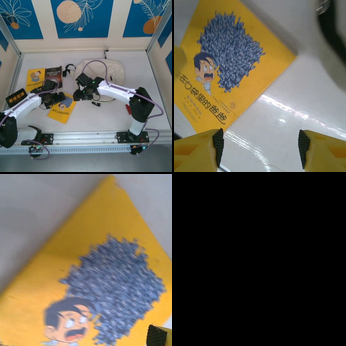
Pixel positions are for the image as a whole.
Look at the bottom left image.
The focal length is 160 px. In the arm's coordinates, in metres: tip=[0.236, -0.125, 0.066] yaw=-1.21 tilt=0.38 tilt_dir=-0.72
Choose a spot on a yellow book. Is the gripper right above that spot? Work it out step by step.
Yellow book: pixel (94, 299)
Where the gripper would land: (54, 304)
Gap right in the image ≈ 0.035 m
Gap up in the image ≈ -0.001 m
Image right, in the arm's axes = (cos(yaw), sin(yaw)) = (cos(-1.21), sin(-1.21)) = (0.353, -0.936)
Image up, in the arm's axes = (-sin(yaw), cos(yaw)) = (0.936, 0.353)
Move = gap right × image right + gap up × image up = 0.035 × (0.353, -0.936) + (-0.001) × (0.936, 0.353) = (0.011, -0.033) m
Target = tip + move = (0.236, -0.125) + (0.011, -0.033) = (0.247, -0.158) m
Length of the move = √(0.011² + (-0.033)²) = 0.035 m
Lined up (within 0.02 m)? 0.035 ≥ 0.02, so no
